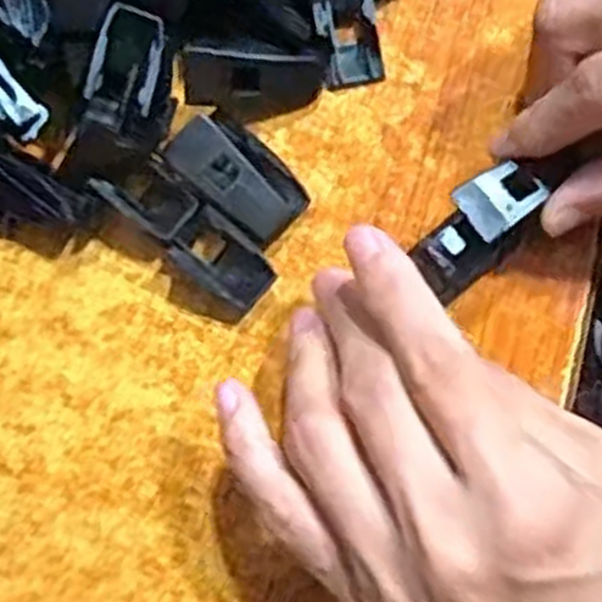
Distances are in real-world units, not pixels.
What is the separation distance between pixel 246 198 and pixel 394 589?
116 mm

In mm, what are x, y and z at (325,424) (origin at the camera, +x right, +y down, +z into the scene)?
(7, 29, 232)

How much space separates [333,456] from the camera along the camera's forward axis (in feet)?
0.751

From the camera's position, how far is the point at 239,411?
0.244 metres

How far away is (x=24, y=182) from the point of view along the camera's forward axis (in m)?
0.278

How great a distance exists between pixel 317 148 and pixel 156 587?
0.134m

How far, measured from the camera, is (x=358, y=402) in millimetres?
228

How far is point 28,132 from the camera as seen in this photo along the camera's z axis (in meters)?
0.272

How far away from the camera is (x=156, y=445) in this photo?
0.928 feet

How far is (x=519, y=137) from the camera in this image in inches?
9.80

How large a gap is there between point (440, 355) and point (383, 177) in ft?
0.256

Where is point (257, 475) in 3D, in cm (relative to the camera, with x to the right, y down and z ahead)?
(-1.0, 4.2, 23.7)

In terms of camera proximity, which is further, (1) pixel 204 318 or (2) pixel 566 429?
(1) pixel 204 318

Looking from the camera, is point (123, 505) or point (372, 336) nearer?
point (372, 336)

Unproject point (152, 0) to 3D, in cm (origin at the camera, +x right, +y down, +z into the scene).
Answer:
(-4.3, -8.7, 26.6)

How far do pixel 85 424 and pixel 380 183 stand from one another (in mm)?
112

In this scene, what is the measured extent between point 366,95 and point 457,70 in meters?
0.030

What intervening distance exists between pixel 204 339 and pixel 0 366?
0.061 metres

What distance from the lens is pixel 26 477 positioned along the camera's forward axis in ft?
0.943

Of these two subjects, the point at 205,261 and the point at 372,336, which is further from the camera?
the point at 205,261

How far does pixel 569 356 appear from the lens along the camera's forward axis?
269mm
